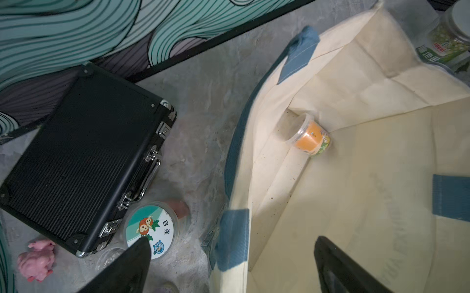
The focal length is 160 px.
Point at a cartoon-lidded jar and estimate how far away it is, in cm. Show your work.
Pixel: (155, 222)
Opposite edges: (133, 213), (178, 236)
Size in pixels = √((178 − 133)² + (236 − 213)²) = 51 px
True size ≈ 7.8 cm
Depth = focal length × true size / size in pixels = 160 × 7.8 / 51 = 24.5 cm
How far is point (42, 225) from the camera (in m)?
0.285
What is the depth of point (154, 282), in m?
0.320
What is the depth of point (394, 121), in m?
0.217
